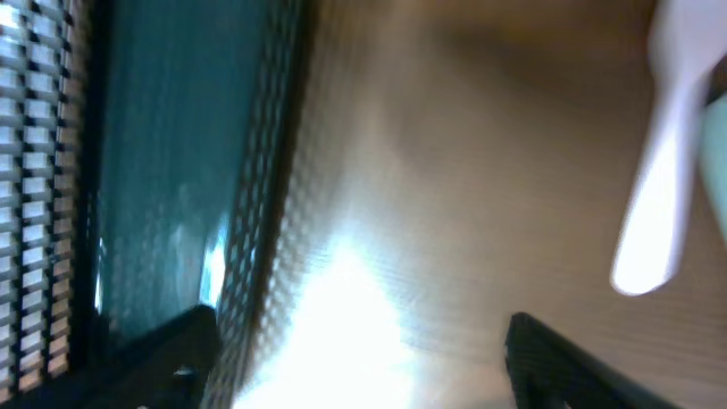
How much more must the gripper move forward for its fingers to be level with the white spoon in inches? Answer in JSON. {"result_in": 4.2}
Where does the white spoon sit, left or right, with respect to the gripper? Answer in JSON. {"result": "right"}
in gripper-cam coordinates, is the white spoon an up move or a down move? Answer in JSON. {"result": "up"}
